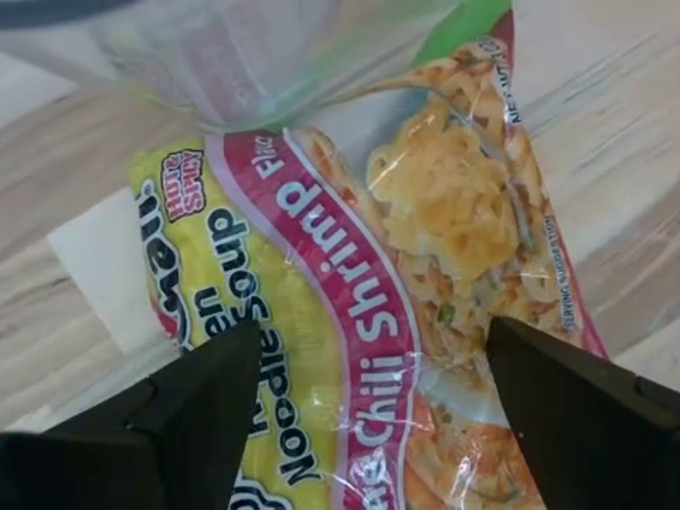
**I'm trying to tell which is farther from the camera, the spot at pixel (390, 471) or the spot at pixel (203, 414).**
spot at pixel (390, 471)

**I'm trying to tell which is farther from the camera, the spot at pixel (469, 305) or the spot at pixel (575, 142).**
spot at pixel (575, 142)

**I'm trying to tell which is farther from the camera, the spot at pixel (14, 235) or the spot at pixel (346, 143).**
spot at pixel (14, 235)

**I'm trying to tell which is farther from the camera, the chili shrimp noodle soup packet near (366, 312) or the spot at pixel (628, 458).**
chili shrimp noodle soup packet near (366, 312)

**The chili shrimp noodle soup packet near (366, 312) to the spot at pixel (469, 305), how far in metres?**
0.026

